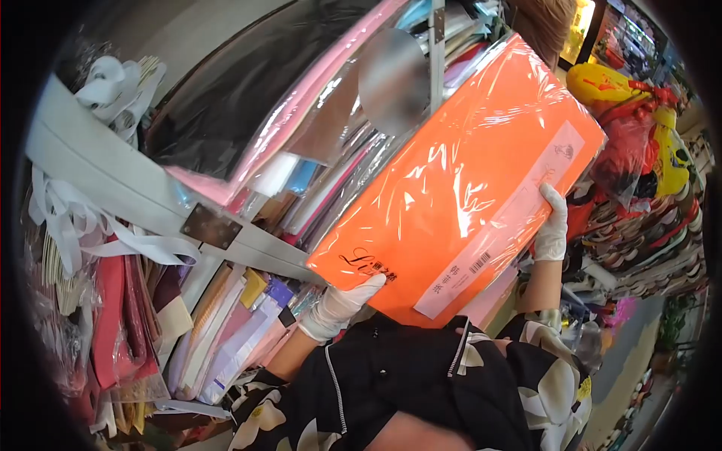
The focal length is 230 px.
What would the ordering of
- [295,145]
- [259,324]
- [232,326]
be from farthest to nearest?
1. [259,324]
2. [232,326]
3. [295,145]

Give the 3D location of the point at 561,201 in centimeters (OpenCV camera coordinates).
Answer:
(32.8, -4.1, 29.1)

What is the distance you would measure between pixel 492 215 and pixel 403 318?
228 mm

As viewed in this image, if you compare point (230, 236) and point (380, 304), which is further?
point (380, 304)

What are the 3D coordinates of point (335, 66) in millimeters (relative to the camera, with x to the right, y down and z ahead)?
(-40, -187, 223)

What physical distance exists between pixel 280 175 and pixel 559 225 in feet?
1.444

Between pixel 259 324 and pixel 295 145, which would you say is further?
pixel 259 324

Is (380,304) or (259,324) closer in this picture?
(380,304)

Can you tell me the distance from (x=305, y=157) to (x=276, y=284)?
366 millimetres

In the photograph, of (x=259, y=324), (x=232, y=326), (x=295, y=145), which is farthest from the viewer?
(x=259, y=324)

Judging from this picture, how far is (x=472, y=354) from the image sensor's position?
0.214m

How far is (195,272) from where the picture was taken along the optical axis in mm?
297

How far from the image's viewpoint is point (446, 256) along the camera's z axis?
1.162 feet

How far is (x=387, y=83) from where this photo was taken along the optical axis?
0.488 metres

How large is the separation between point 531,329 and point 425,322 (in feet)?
0.618

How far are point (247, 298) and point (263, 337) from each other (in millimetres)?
117

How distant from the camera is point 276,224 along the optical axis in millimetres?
480

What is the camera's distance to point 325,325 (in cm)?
33.5

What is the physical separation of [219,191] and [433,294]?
342 millimetres

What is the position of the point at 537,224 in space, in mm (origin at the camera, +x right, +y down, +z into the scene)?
(299, -2, 329)

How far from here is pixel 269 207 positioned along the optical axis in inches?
18.01

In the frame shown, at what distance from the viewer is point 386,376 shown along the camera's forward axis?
0.694ft

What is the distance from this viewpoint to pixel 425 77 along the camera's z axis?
48.6 centimetres
